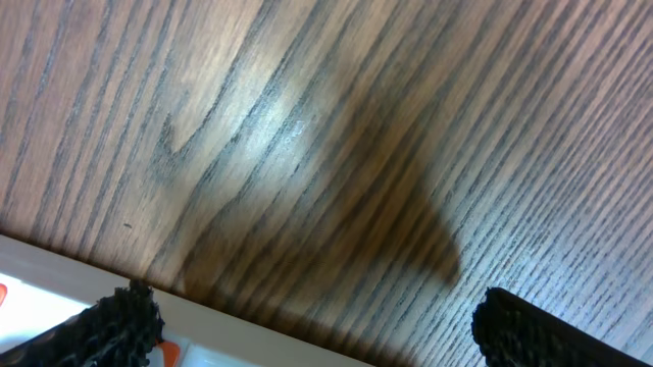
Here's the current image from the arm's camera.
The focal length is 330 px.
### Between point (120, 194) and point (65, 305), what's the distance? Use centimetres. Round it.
About 4 cm.

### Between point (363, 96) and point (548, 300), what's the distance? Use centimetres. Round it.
About 9 cm.

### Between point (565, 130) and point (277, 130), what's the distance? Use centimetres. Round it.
About 9 cm.

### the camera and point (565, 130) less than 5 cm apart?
nope

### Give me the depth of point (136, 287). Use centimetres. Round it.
Depth: 9 cm.

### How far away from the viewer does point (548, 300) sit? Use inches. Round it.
Depth: 4 in.

